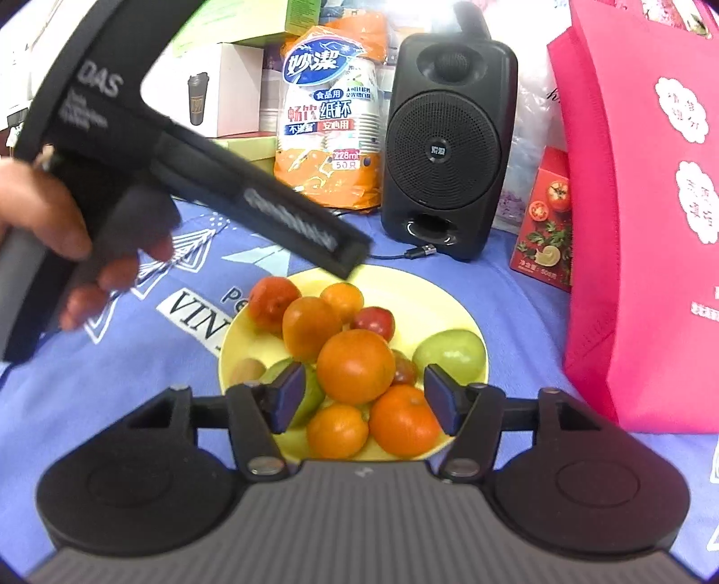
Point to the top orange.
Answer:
[357,366]

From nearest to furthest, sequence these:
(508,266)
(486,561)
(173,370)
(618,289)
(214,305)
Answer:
1. (486,561)
2. (618,289)
3. (173,370)
4. (214,305)
5. (508,266)

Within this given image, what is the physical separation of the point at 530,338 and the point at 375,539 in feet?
0.838

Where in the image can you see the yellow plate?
(468,324)

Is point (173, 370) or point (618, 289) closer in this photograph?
point (618, 289)

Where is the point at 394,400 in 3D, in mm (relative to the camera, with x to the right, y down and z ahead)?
(17, 61, 174)

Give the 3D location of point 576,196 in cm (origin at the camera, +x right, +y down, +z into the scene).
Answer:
(18.7, -8.0, 24.4)

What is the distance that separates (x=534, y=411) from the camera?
0.259 feet

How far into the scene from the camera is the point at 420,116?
296mm

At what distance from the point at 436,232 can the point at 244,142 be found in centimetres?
26.7

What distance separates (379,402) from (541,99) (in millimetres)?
400

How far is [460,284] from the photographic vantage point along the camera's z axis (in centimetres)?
31.4

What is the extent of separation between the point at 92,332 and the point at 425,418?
28.2 centimetres

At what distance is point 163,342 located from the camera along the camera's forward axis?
230 mm

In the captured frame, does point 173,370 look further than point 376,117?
No

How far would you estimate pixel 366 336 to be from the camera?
0.605 ft

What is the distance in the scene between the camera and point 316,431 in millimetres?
170

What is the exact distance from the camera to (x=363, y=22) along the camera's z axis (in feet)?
1.138

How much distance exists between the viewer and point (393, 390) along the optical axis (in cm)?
18.1
